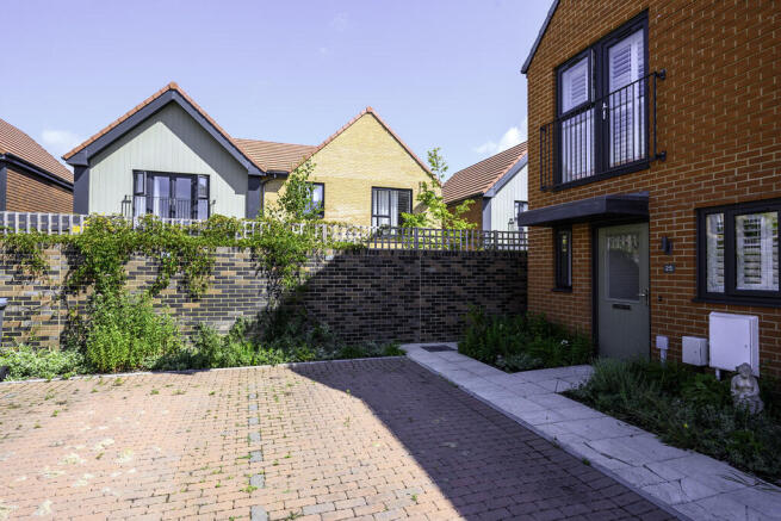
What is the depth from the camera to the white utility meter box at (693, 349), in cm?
470.9
